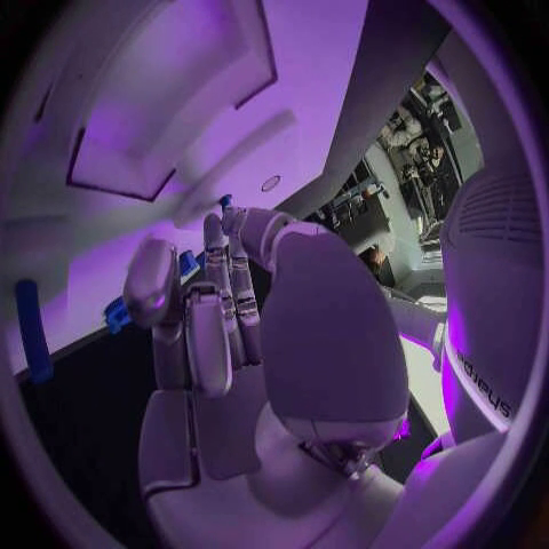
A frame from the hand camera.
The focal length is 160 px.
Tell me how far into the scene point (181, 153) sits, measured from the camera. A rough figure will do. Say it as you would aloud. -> Five centimetres
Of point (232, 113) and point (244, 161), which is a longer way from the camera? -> Point (244, 161)
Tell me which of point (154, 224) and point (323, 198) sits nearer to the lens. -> Point (154, 224)
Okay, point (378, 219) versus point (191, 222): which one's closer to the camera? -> Point (191, 222)
